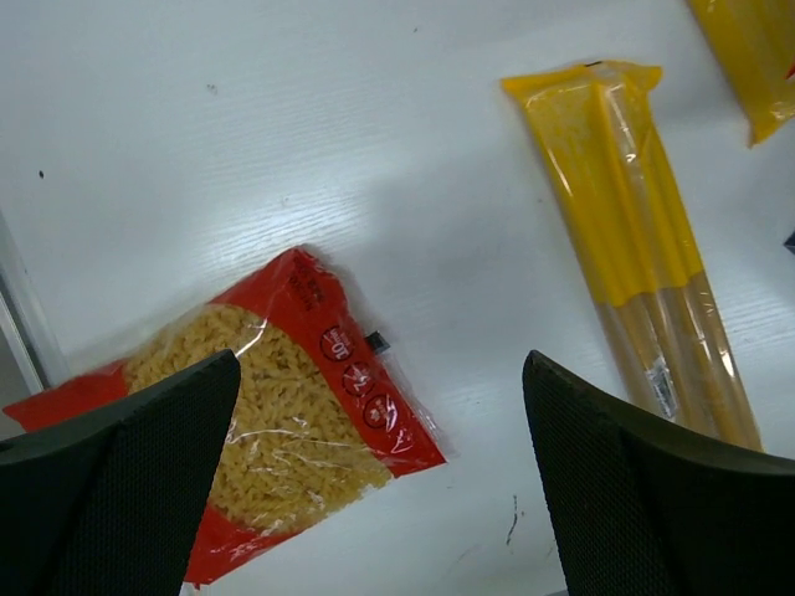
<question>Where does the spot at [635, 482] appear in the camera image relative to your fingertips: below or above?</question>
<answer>below</answer>
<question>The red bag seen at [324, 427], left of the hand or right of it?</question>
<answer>left</answer>
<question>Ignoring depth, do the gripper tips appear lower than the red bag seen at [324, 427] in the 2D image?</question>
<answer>no</answer>
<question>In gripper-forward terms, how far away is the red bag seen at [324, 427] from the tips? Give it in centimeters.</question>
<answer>5.1 centimeters</answer>
